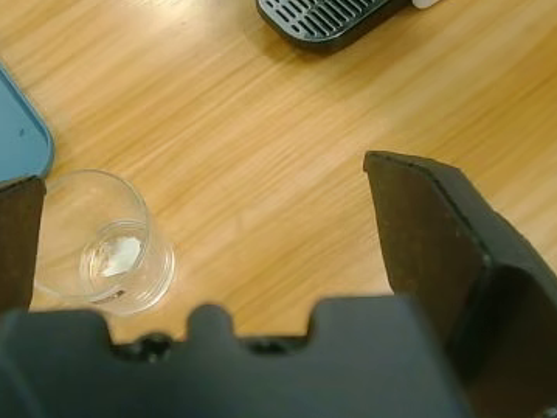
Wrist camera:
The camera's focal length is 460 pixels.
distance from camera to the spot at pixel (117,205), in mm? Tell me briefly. It's about 320 millimetres away.
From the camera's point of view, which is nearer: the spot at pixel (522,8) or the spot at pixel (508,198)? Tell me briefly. The spot at pixel (508,198) sits closer.
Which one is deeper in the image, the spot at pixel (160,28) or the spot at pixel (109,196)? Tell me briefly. The spot at pixel (160,28), I'd say.
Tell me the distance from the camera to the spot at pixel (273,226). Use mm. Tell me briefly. It's 317 millimetres away.
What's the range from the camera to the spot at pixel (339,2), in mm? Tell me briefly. That's 346 millimetres.
